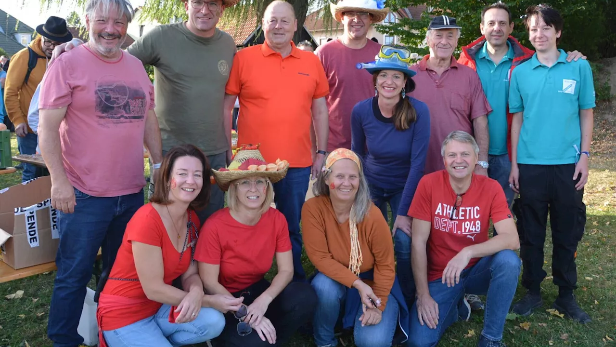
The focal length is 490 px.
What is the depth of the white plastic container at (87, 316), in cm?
324.8
